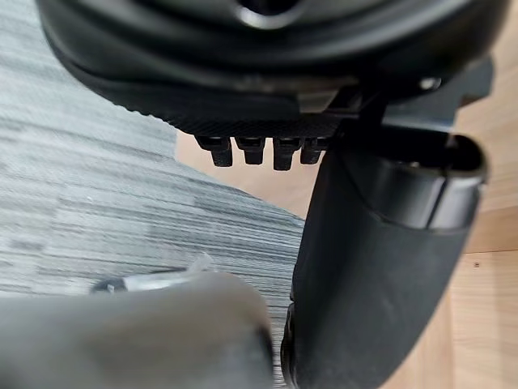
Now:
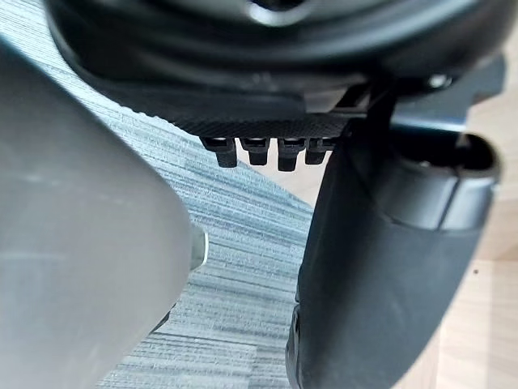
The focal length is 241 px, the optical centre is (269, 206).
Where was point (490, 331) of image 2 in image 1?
[498, 320]
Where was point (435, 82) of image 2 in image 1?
moved
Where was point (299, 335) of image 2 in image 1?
on the gripper
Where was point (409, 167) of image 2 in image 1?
on the gripper
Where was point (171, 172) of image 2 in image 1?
[182, 209]
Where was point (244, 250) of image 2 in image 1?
[258, 273]
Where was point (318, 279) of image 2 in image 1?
on the gripper
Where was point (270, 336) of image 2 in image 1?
hidden
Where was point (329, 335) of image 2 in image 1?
on the gripper
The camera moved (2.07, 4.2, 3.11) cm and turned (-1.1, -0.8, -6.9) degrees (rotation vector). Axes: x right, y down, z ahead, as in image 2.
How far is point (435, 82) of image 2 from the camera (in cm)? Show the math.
In image 1: it moved, so can't triangulate
Depth by eye ~ 4.6 cm
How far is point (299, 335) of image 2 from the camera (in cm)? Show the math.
In image 1: it moves with the camera, so can't triangulate
Depth by eye ~ 7.2 cm
